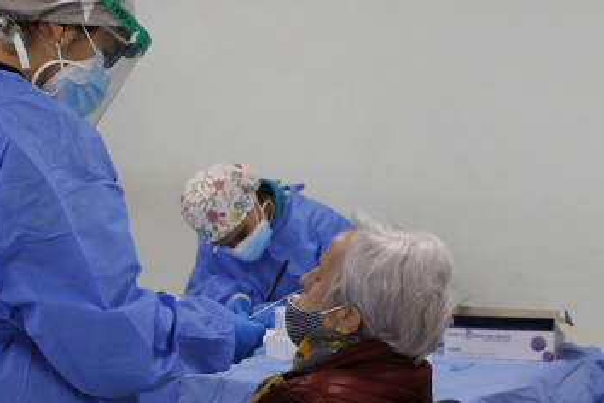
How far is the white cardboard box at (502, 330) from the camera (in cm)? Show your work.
Opposite edges: (445, 333), (577, 339)
True span ≈ 38.4 cm
Span in pixels = √((577 − 445)² + (339 − 333)²) = 132 px
Focal length ≈ 930 px
Depth = focal length × true span / span in pixels = 930 × 38.4 / 132 = 270.5 cm
